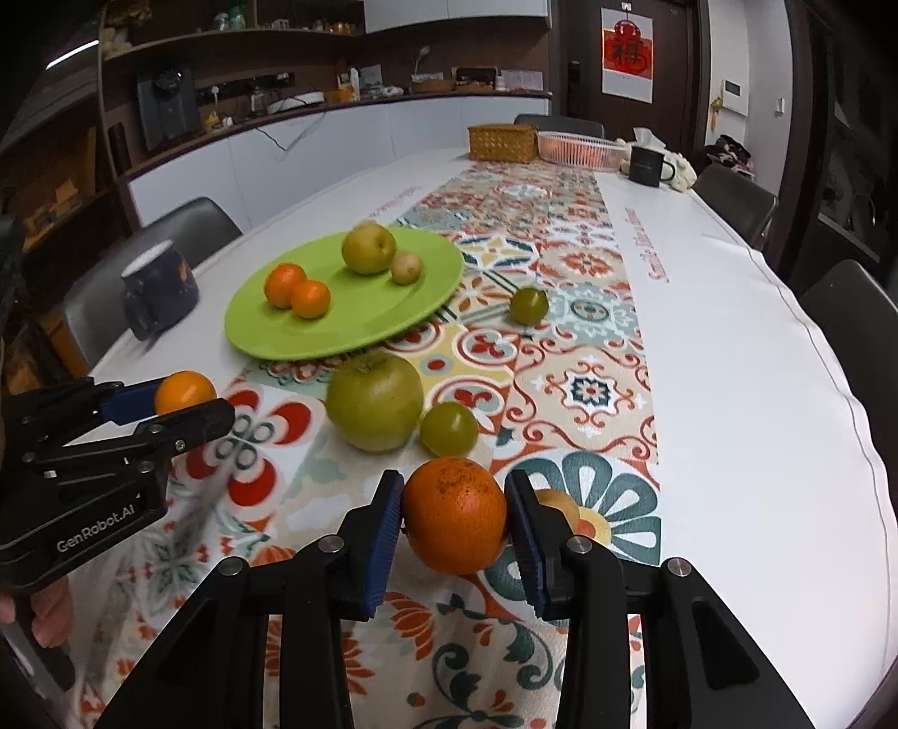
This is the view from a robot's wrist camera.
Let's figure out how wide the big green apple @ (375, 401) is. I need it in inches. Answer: Approximately 1.9 in.
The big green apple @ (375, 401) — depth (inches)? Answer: Approximately 6.0 in.
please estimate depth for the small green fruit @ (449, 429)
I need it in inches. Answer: Approximately 6.4 in.
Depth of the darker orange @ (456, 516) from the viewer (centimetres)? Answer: Approximately 9.7 cm.
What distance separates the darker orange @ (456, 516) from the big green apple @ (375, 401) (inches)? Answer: Approximately 2.9 in.
